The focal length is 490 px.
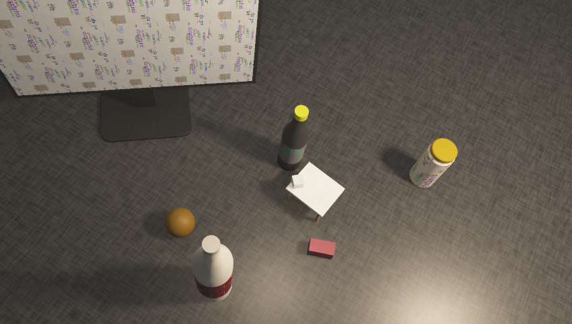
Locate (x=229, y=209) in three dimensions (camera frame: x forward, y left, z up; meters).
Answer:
(1.150, 0.134, -0.112)

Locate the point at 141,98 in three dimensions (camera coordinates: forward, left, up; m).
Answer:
(1.200, 0.356, 0.157)

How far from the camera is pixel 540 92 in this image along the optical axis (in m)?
1.42

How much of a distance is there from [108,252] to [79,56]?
426mm

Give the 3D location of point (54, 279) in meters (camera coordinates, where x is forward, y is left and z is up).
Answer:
(1.037, 0.493, -0.250)

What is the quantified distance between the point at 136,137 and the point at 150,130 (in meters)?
0.04

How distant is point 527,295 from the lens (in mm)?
1137

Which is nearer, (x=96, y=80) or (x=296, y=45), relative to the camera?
(x=96, y=80)

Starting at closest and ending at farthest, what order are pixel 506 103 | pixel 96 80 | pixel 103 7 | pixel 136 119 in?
pixel 103 7 < pixel 96 80 < pixel 136 119 < pixel 506 103

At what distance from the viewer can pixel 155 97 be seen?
1.23 metres

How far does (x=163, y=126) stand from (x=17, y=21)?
40.6 centimetres

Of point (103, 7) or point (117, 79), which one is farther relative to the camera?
point (117, 79)

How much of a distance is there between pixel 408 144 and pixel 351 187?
21.0 cm

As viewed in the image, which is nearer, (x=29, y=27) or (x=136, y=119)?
(x=29, y=27)

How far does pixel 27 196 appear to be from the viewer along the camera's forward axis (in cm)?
111.1

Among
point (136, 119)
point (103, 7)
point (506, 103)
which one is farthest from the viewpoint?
point (506, 103)

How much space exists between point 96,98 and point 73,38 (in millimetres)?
295

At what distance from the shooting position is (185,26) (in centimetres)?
98.7

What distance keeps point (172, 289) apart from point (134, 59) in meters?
0.51

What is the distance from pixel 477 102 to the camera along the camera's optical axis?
1.37 meters

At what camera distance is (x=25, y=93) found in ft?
3.60

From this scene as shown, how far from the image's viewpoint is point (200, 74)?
1.14 meters

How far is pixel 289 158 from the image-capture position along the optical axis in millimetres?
1153
